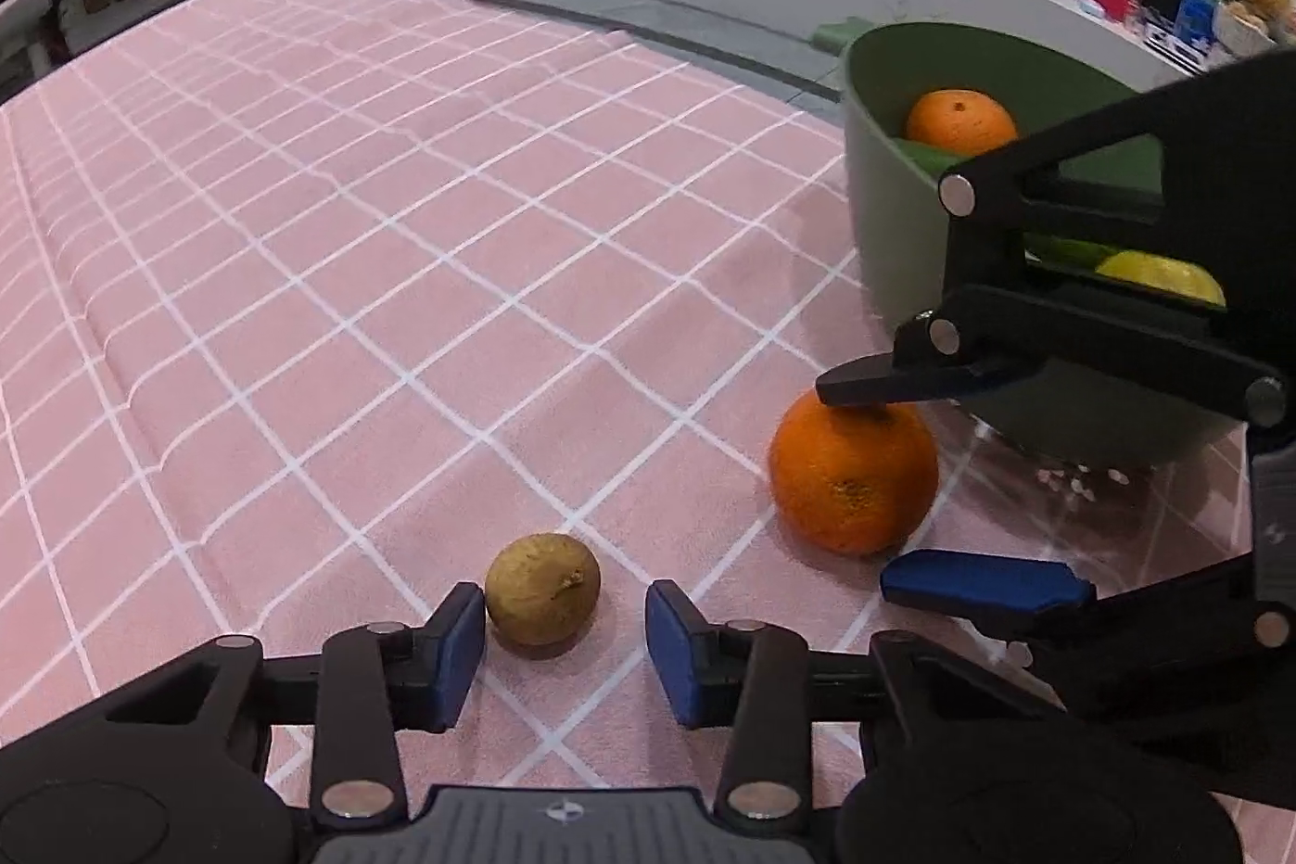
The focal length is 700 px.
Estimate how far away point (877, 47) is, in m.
0.217
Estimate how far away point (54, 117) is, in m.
0.454
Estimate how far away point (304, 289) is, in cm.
26.4
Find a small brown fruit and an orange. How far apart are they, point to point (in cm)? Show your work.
Small brown fruit: at (544, 590), depth ≈ 16.0 cm
Orange: at (855, 471), depth ≈ 16.2 cm
Difference across the image ≈ 8.1 cm
Depth difference = 16.2 − 16.0 = 0.2 cm
Distance = √(difference across the image² + depth difference²) = √(8.1² + 0.2²) = 8.1 cm
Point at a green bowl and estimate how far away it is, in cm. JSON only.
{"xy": [885, 186], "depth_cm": 16.7}
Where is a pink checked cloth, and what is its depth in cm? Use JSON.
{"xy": [283, 260], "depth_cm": 27.7}
